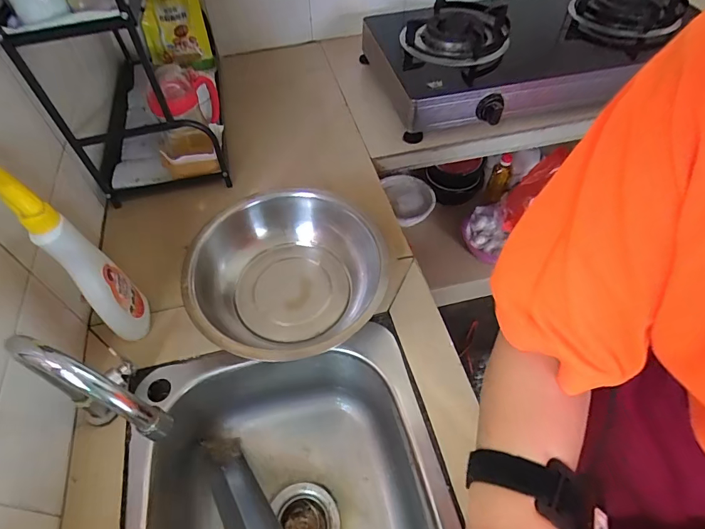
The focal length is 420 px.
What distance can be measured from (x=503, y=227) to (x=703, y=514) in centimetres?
98.5

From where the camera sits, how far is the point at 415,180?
4.452ft

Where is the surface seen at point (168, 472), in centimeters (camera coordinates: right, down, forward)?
(-25.5, 28.6, 56.1)

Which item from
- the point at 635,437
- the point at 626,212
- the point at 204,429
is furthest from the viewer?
the point at 204,429

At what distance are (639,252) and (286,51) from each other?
99.7 cm

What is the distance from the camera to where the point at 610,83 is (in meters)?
0.798

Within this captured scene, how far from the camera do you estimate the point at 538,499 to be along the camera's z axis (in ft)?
0.865

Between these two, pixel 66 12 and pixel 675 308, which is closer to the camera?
pixel 675 308

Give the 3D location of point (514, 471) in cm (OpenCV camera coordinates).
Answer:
(10.4, 13.4, 27.4)

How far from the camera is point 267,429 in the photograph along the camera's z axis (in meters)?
0.677

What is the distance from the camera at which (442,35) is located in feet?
2.777

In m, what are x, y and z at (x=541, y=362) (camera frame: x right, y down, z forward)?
(0.133, 0.070, 0.302)

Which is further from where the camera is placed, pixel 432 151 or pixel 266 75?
pixel 266 75

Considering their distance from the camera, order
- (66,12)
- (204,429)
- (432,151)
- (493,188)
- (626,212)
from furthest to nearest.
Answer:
1. (493,188)
2. (432,151)
3. (204,429)
4. (66,12)
5. (626,212)

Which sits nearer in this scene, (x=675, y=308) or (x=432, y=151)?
(x=675, y=308)

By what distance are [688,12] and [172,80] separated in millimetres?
1017

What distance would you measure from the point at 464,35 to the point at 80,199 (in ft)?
2.562

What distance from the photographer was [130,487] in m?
0.486

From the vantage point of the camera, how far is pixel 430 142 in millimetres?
817

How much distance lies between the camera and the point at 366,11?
994 millimetres

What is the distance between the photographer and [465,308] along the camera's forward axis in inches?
52.89

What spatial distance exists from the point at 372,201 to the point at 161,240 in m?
0.394

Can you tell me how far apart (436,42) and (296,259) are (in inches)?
21.09
